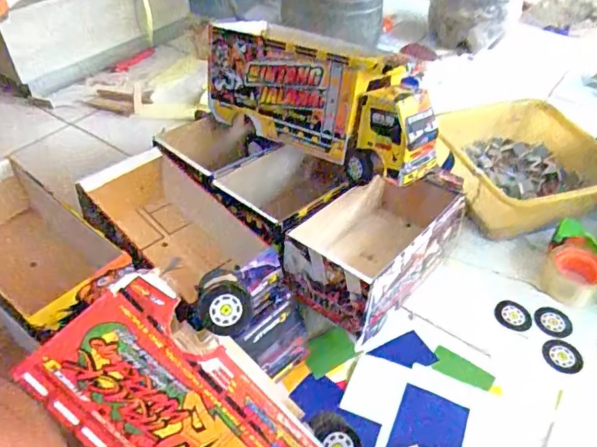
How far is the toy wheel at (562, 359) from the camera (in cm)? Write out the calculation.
Edges: (543, 343), (581, 369)
Physical span ≈ 6.7 cm
Span in the image = √((581 - 543)² + (369 - 343)²) = 46 px
Focal length ≈ 500 px
Depth = focal length · physical span / span in the image = 500 · 6.7 / 46 = 72.8 cm
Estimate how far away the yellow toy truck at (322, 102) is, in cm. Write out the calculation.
Edges: (208, 77), (437, 135)
Physical span ≈ 32.9 cm
Span in the image = √((437 - 208)² + (135 - 77)²) = 236 px
Depth = focal length · physical span / span in the image = 500 · 32.9 / 236 = 69.7 cm
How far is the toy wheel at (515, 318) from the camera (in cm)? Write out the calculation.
Edges: (495, 306), (531, 326)
Physical span ≈ 6.4 cm
Span in the image = √((531 - 495)² + (326 - 306)²) = 41 px
Depth = focal length · physical span / span in the image = 500 · 6.4 / 41 = 78.0 cm
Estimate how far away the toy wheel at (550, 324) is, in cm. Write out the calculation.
Edges: (534, 312), (572, 332)
Physical span ≈ 6.6 cm
Span in the image = √((572 - 534)² + (332 - 312)²) = 43 px
Depth = focal length · physical span / span in the image = 500 · 6.6 / 43 = 76.7 cm
